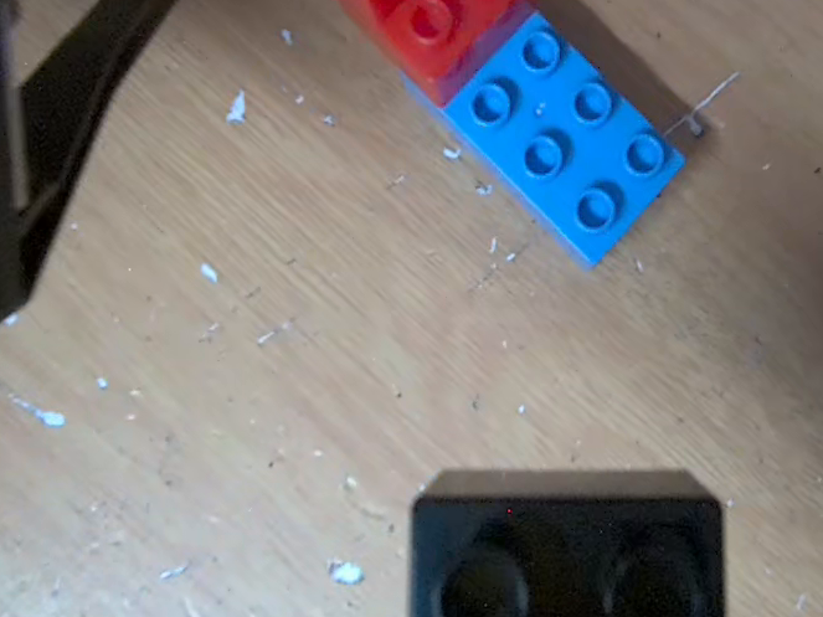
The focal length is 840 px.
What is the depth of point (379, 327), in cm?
20.2
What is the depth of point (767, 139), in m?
0.212
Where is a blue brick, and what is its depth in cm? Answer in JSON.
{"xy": [538, 113], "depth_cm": 18.7}
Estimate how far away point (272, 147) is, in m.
0.208
